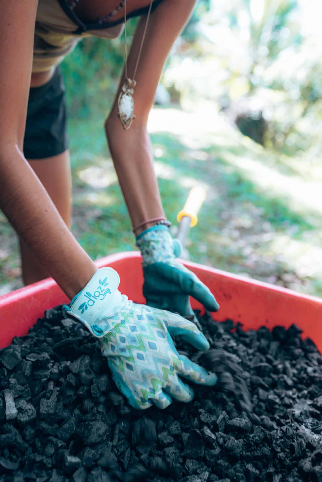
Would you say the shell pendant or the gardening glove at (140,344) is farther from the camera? shell pendant
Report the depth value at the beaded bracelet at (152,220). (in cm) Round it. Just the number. 84
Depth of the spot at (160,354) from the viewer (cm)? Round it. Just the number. 68
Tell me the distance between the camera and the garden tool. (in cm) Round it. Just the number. 100
